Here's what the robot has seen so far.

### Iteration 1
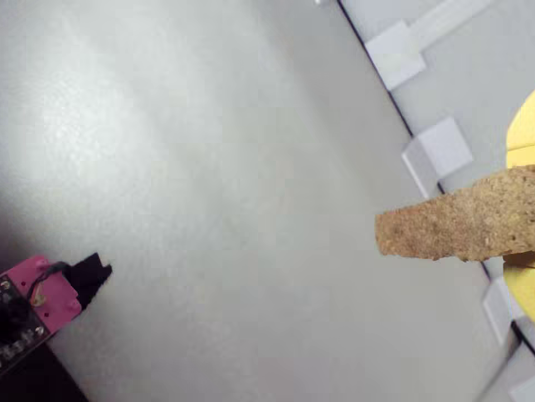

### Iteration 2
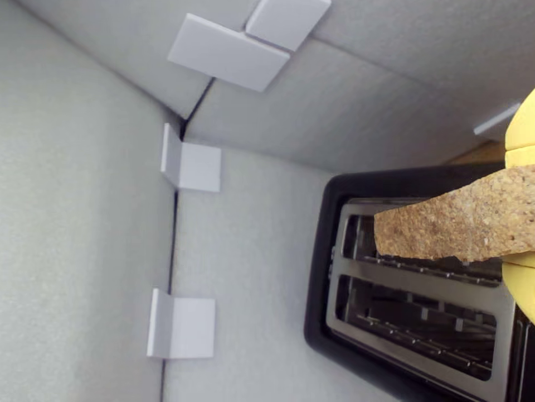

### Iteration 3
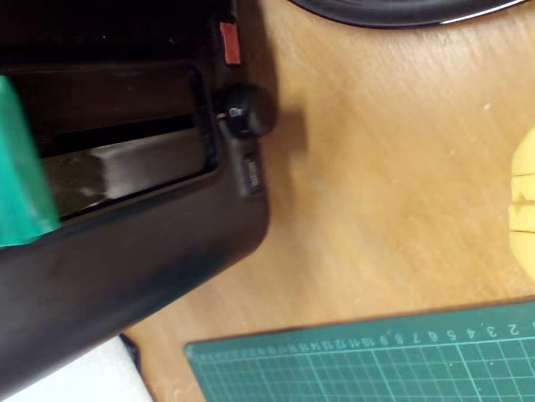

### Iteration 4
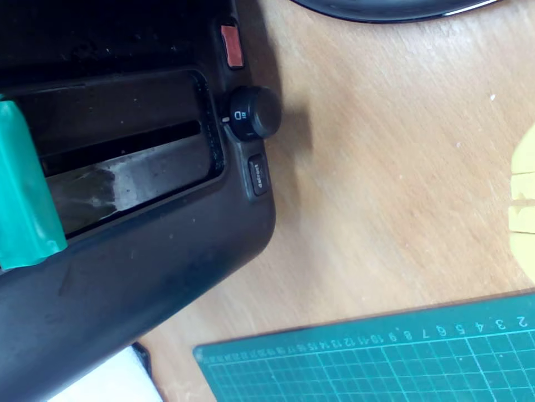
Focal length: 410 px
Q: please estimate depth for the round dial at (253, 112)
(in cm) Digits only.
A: 28.2
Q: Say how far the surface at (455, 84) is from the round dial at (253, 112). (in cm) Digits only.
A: 13.1
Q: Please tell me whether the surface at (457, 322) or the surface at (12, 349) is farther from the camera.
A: surface at (457, 322)
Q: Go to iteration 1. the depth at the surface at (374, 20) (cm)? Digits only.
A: 68.9
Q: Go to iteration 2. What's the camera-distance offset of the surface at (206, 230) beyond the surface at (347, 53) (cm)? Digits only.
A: 16.3
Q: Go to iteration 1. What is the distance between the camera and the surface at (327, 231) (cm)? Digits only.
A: 61.0
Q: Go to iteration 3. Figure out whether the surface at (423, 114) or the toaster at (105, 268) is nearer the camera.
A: toaster at (105, 268)
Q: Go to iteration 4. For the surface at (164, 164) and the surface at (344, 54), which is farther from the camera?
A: surface at (344, 54)
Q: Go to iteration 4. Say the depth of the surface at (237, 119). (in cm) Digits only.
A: 28.5
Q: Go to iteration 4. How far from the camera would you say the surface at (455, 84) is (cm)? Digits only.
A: 26.2
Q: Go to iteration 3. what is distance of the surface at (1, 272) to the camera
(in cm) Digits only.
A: 18.6
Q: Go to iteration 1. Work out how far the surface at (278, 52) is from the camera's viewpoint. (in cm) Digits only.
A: 61.1
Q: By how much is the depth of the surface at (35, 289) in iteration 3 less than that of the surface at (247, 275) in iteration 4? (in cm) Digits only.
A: 23.0
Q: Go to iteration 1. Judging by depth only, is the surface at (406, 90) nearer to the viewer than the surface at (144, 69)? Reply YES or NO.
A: NO
